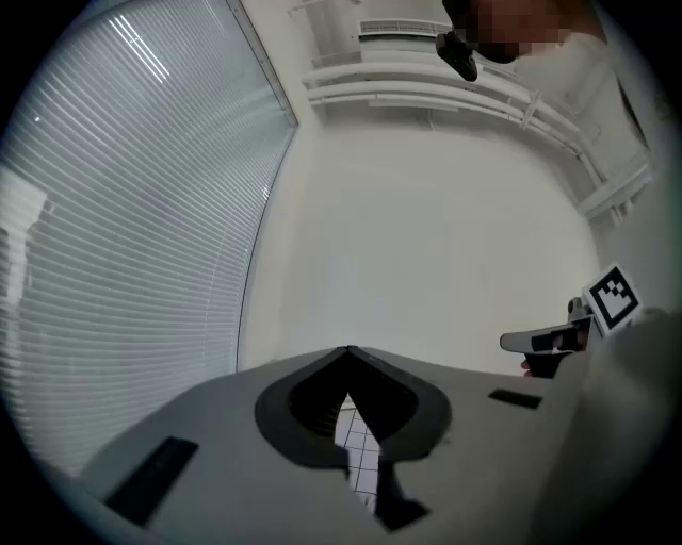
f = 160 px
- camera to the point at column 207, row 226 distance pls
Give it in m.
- roughly 0.485 m
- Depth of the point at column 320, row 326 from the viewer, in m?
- roughly 0.845 m
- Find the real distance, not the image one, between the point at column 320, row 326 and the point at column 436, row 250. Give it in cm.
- roughly 77.3 cm
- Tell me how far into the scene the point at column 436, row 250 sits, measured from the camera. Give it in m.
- roughly 0.828 m
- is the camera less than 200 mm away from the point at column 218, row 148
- nope
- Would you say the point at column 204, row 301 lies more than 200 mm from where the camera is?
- yep
